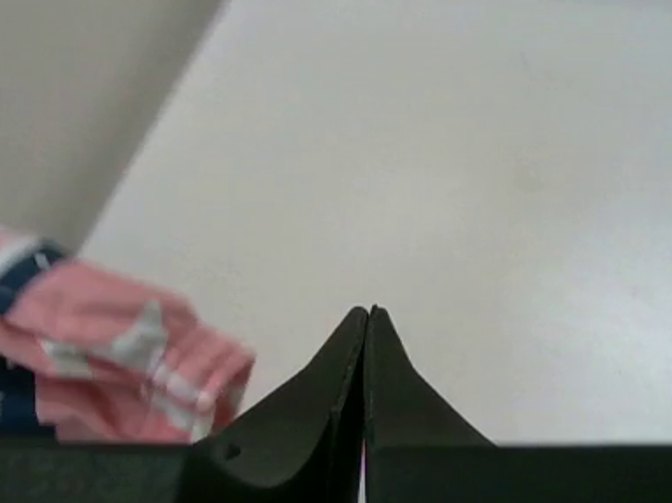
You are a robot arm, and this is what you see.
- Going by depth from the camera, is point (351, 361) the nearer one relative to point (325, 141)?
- Yes.
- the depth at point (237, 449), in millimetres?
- About 75 mm.
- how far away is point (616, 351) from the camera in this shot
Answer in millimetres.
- About 579 mm.
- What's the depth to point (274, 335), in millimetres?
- About 762 mm.
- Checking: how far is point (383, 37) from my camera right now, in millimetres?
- About 874 mm.
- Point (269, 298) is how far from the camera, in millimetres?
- About 786 mm.
